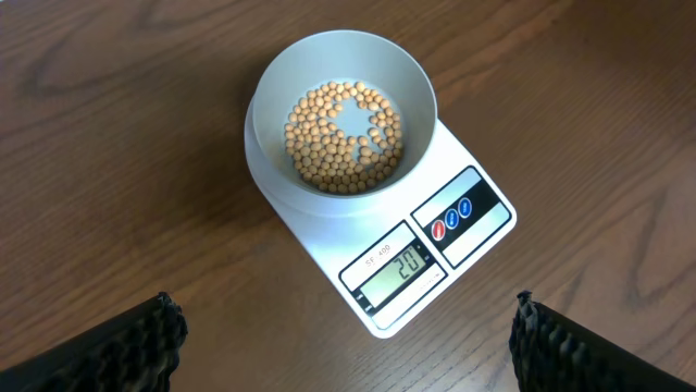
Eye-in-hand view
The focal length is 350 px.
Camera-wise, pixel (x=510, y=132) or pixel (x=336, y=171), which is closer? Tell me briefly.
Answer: Pixel (x=336, y=171).
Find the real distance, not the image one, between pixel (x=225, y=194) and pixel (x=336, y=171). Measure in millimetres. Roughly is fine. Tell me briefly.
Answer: Somewhere around 104 mm.
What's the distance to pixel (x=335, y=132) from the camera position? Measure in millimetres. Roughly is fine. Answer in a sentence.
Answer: Pixel (x=335, y=132) sits about 266 mm away.
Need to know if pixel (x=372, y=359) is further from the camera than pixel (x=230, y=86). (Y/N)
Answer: N
